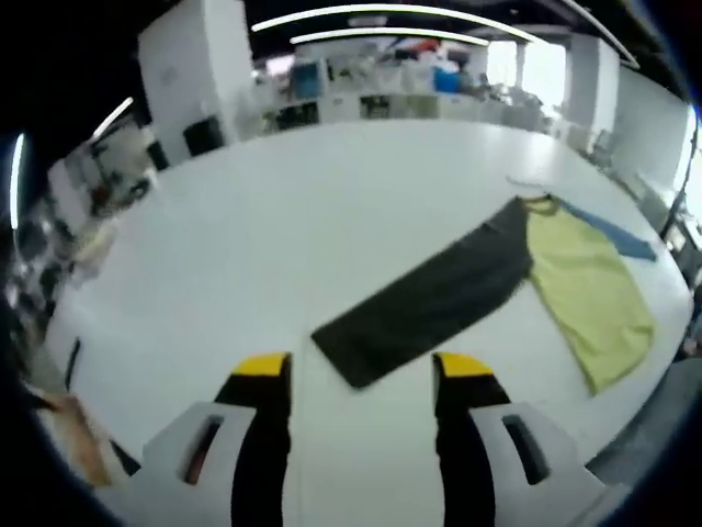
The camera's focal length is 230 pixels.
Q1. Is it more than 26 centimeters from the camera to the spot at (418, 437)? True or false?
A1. False

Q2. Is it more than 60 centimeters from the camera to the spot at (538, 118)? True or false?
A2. True

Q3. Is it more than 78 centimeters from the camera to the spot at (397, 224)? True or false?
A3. False

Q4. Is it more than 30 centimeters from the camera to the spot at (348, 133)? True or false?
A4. True

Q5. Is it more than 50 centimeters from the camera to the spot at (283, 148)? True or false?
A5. True

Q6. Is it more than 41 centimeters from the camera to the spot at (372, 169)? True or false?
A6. True

